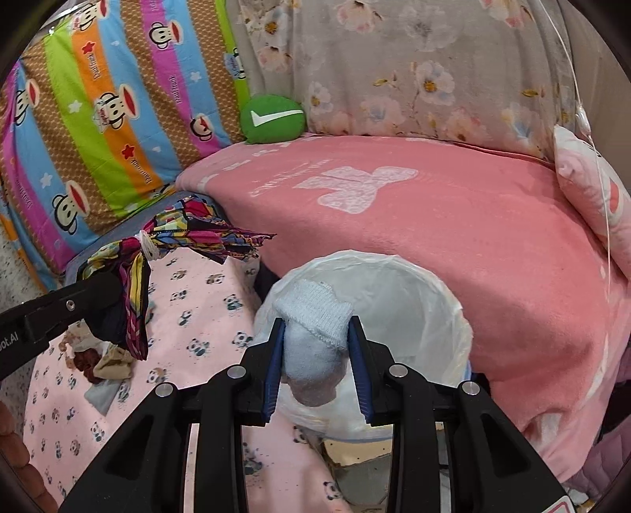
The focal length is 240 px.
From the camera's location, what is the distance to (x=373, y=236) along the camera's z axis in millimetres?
374

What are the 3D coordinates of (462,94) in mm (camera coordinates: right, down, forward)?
(498, -590, 574)

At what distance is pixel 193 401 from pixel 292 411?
0.161 meters

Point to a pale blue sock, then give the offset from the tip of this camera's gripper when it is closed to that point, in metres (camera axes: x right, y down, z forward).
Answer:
[314,336], offset (-0.002, -0.005, -0.022)

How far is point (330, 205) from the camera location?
17.92 inches

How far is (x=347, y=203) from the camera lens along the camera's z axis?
0.455m

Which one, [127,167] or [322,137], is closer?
[127,167]

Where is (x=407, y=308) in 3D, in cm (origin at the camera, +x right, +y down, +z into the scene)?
(14.2, 6.8, 36.6)

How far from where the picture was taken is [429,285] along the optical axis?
0.308 metres

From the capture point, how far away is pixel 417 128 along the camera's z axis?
81.0cm

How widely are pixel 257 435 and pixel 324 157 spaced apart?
0.772 meters

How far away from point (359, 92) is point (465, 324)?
1011 millimetres

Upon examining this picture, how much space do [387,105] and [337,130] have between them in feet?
1.097

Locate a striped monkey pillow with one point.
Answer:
(99,103)

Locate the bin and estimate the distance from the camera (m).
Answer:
[418, 312], 0.346 m

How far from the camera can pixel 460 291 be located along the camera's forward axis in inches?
11.28

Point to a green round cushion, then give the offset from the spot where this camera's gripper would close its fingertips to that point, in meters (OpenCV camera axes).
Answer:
[272,118], offset (-0.236, -0.809, 0.980)

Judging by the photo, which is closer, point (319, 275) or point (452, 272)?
point (452, 272)

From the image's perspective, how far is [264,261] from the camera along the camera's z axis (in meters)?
0.705

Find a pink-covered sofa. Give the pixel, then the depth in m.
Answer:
(434, 205), 0.409 m

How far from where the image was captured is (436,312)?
29.5cm

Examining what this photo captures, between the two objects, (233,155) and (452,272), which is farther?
(233,155)
